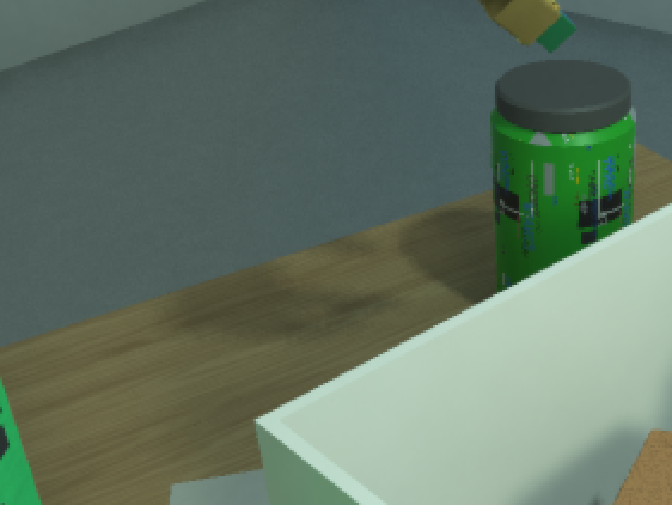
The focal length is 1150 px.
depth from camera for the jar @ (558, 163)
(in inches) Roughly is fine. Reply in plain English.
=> The camera is separated from the jar @ (558, 163) by 24 inches.
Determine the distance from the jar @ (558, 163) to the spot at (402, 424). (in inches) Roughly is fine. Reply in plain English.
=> The real-world distance between the jar @ (558, 163) and the spot at (402, 424) is approximately 10 inches.
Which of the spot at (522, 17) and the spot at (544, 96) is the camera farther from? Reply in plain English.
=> Given the spot at (522, 17) and the spot at (544, 96), the farther one from the lens is the spot at (544, 96).
